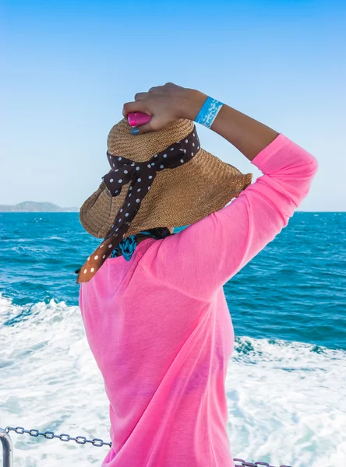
The straw hat located at (155, 186) is roughly 0.3m across.
In this image, the depth of the blue wristband is roughly 1.4m.
